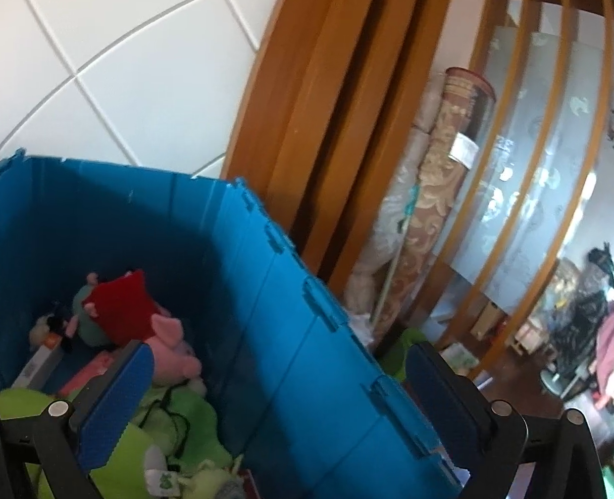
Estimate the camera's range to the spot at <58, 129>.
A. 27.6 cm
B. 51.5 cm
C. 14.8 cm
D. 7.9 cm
B. 51.5 cm
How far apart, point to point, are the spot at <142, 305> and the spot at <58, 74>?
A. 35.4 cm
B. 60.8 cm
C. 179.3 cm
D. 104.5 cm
B. 60.8 cm
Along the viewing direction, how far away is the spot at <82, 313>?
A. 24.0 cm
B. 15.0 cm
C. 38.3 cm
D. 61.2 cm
C. 38.3 cm
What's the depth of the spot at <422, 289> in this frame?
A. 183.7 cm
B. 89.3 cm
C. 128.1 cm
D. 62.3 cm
C. 128.1 cm
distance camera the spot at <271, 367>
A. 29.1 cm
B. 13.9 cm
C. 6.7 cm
A. 29.1 cm
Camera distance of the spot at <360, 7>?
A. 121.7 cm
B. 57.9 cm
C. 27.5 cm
B. 57.9 cm
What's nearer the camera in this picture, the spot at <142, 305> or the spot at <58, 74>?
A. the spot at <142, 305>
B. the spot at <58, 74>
A. the spot at <142, 305>
